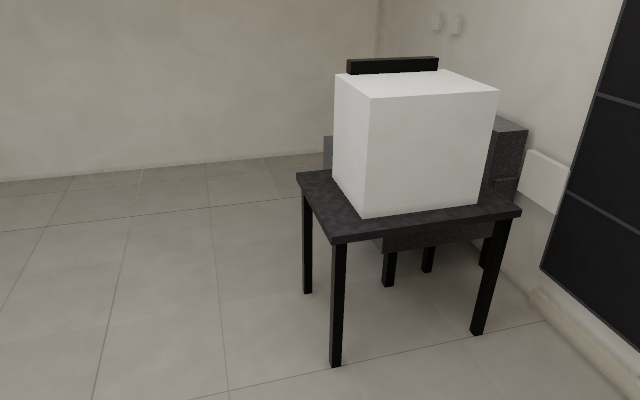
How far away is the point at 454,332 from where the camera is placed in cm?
228.9

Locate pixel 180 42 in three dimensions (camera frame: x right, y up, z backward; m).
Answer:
(-1.228, 1.386, -3.720)

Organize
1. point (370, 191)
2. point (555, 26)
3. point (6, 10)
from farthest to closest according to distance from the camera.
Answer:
point (6, 10) > point (555, 26) > point (370, 191)

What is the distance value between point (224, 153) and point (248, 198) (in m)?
0.889

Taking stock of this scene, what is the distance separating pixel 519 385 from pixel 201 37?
11.553 ft

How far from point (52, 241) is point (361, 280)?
7.243 feet

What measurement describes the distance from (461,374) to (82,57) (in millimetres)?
3710

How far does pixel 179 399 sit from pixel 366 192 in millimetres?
1258

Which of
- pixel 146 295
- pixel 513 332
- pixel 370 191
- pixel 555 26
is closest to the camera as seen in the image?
pixel 370 191

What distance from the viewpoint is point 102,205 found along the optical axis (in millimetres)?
3486

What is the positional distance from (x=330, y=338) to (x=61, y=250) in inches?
81.48

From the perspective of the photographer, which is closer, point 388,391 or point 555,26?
point 388,391

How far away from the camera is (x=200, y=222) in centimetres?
326.6

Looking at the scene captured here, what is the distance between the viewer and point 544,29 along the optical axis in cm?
220.1

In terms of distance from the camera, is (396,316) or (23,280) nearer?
(396,316)

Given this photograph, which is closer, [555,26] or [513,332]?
[555,26]

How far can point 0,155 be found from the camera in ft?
12.291

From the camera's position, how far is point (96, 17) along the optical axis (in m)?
3.468

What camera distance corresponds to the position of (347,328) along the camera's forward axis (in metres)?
2.306

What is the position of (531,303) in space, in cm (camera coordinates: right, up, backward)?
(124.4, -60.9, -248.6)

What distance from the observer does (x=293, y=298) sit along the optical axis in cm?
251.4

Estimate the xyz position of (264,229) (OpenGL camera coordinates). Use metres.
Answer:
(-0.418, -0.222, -3.187)

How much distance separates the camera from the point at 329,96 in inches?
169.96
